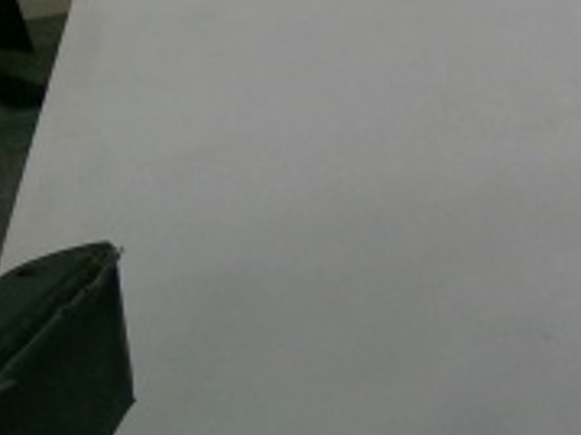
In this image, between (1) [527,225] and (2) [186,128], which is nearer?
(1) [527,225]

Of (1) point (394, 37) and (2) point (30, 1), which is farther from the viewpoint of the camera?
(2) point (30, 1)

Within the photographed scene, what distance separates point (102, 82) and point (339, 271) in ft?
0.318

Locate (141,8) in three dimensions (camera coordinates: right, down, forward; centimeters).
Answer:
(-4.6, -6.7, 23.3)

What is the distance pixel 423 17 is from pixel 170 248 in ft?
0.353

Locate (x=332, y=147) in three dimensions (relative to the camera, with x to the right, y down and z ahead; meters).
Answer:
(0.011, -0.018, 0.179)

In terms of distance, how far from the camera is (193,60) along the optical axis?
0.693ft

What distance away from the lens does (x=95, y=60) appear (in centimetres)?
21.6

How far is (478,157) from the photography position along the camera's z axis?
0.171m

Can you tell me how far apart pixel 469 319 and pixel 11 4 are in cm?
121.4

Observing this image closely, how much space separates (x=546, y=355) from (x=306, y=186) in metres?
0.069

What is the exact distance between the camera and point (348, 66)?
0.201 m

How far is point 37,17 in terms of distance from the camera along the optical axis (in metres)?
1.504

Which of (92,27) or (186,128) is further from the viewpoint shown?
(92,27)

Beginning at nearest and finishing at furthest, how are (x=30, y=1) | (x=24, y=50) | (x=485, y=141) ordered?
(x=485, y=141) < (x=24, y=50) < (x=30, y=1)

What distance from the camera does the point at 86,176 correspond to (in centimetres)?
18.3

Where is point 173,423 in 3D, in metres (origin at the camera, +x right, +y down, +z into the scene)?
(-0.021, 0.039, 0.136)

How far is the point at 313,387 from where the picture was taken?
0.446 feet

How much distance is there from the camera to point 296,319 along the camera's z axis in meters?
0.147

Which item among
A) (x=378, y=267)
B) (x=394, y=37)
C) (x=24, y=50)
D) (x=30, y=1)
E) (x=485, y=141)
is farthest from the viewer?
(x=30, y=1)

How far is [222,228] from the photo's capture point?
166mm

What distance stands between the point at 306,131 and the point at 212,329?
62 millimetres

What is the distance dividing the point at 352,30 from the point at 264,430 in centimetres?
12.7
